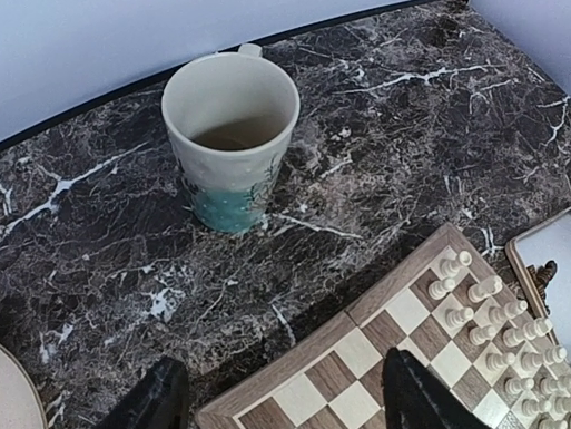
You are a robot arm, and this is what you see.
Prompt: How far off is the chessboard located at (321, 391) from the fingertips in each gripper direction? Tell me briefly.
Response: You'd move 2.9 centimeters right, 16.5 centimeters down and 10.1 centimeters forward.

